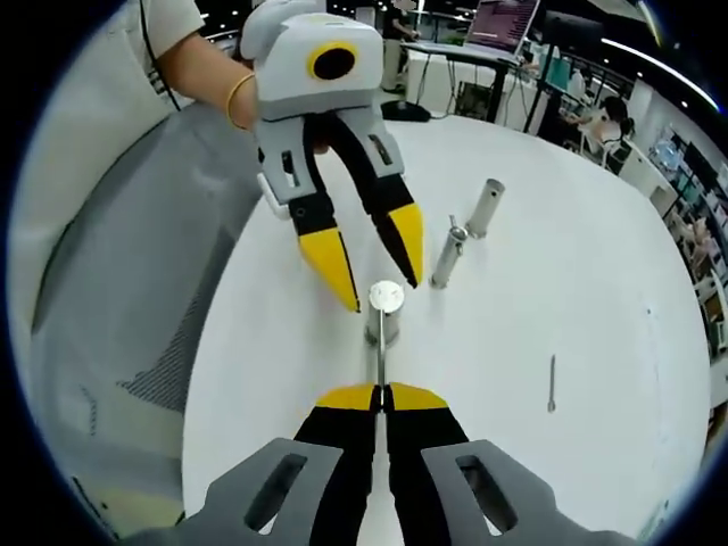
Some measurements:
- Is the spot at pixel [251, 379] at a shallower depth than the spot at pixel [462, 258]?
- yep
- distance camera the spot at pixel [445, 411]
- Depth: 0.075 metres.
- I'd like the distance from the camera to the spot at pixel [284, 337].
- 0.177 metres or so.
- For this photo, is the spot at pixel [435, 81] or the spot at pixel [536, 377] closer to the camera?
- It's the spot at pixel [536, 377].
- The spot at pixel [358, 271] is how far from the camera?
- The spot at pixel [358, 271] sits about 0.211 metres away.
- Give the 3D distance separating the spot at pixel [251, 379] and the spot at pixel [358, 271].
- Somewhere around 0.128 metres.
